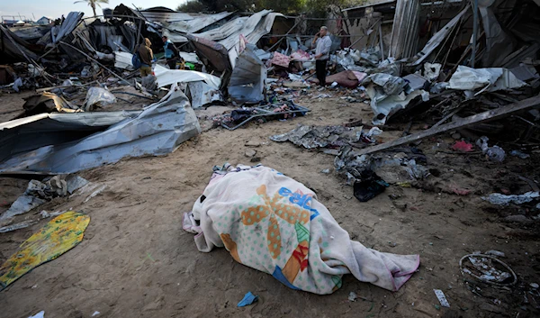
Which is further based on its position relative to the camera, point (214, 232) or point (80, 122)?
point (80, 122)

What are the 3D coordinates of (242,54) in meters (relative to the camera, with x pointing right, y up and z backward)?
(-0.63, 2.40, -5.89)

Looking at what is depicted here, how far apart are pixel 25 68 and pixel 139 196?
36.5 feet

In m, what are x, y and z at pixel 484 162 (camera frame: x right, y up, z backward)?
(2.82, -0.05, -3.37)

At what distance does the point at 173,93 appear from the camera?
4254 millimetres

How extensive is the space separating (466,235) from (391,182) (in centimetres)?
96

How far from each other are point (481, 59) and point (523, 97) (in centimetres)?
209

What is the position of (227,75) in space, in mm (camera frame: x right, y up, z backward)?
(-1127, 2206, -6762)

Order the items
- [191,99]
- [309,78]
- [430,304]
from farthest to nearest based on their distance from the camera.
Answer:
[309,78] → [191,99] → [430,304]

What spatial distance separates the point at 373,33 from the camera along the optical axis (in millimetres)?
10562

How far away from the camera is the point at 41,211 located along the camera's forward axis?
2.79 m

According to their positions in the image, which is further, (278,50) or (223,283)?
(278,50)

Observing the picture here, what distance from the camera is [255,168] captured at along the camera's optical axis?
264cm

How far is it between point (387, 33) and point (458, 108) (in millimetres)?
7441

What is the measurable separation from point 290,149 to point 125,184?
7.76 ft

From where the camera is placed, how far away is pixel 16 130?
10.3 feet

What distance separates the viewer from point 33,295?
184 centimetres

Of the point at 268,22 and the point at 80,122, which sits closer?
the point at 80,122

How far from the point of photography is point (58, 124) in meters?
3.44

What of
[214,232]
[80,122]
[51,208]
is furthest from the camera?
[80,122]

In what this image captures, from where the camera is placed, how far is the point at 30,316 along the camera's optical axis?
1.68 m

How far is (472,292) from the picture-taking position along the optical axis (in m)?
1.68

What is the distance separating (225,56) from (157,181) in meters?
5.18
